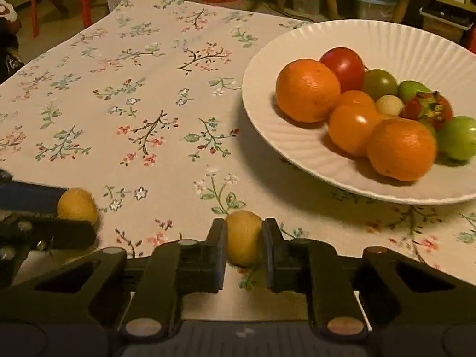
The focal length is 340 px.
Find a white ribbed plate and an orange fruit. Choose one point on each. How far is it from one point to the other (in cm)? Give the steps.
White ribbed plate: at (411, 53), depth ≈ 22.1 cm
Orange fruit: at (306, 90), depth ≈ 16.4 cm
Offset across the image ≈ 9.9 cm
Depth offset = 22.1 - 16.4 = 5.7 cm
Distance = √(offset across the image² + depth offset²) = √(9.9² + 5.7²) = 11.4 cm
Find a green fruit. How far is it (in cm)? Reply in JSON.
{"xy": [462, 134], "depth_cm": 13.8}
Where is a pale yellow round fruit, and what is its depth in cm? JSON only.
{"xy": [242, 224], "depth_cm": 12.3}
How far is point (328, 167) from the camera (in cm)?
14.6
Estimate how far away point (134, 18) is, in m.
0.359
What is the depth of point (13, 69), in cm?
40.7
